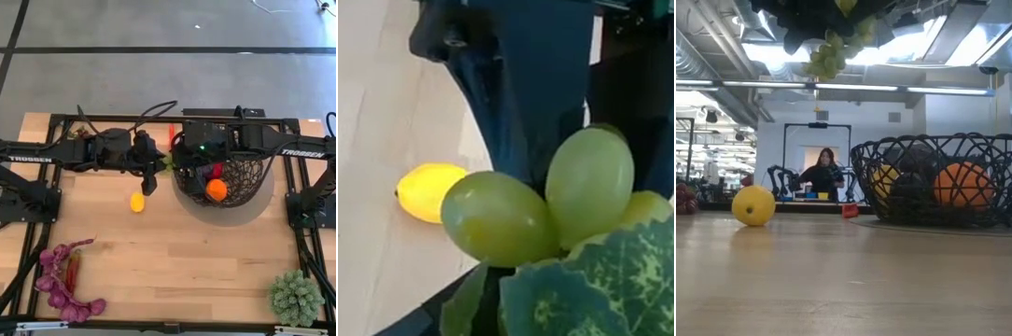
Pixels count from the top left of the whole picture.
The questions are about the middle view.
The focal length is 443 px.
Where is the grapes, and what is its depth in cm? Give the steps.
Pixel: (584, 184)
Opposite edges: (545, 199), (634, 169)
Size in pixels = √((634 - 545)² + (199 - 169)²) = 94 px
Actual size ≈ 2.1 cm
Distance from the camera = focal length × actual size / size in pixels = 443 × 2.1 / 94 = 9.9 cm
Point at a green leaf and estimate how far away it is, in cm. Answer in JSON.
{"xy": [620, 316], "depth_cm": 6.9}
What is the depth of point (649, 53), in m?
0.126
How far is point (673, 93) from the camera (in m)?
0.118
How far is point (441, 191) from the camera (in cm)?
35.6
